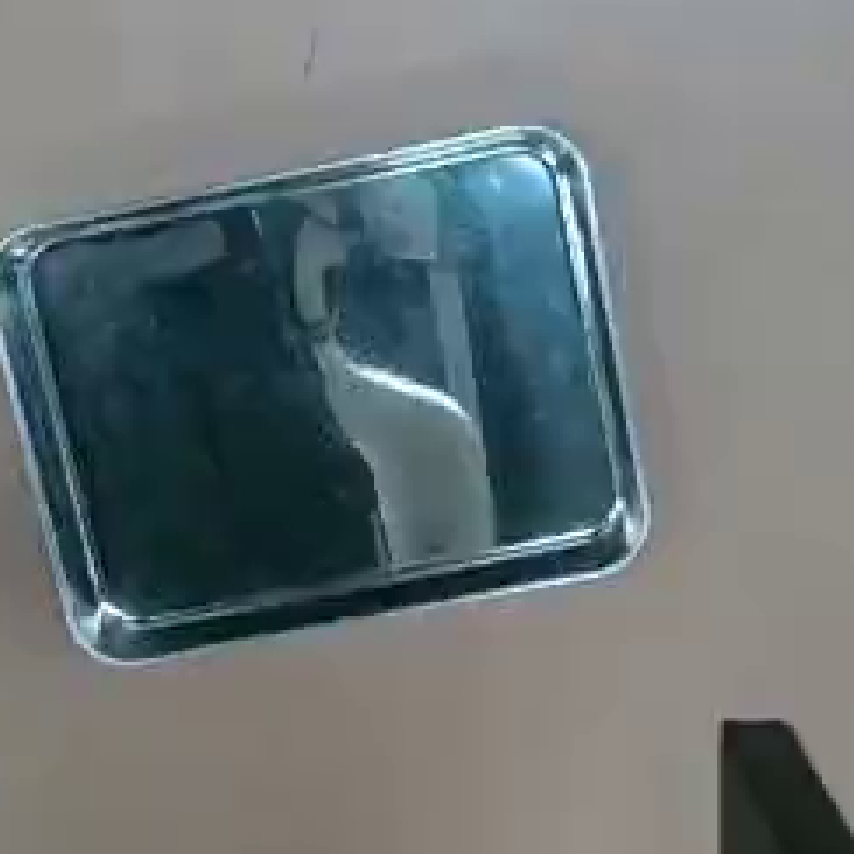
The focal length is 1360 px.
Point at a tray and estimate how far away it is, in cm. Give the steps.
Location: (316, 397)
Opposite edges: (27, 456), (614, 339)
Size in pixels = sqrt((614 - 27)**2 + (456 - 339)**2) = 599 px
True size ~ 26.6 cm
Distance = focal length * true size / size in pixels = 1360 * 26.6 / 599 = 60.4 cm
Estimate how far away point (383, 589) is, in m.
0.615
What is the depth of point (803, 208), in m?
0.598
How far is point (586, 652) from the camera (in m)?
0.627
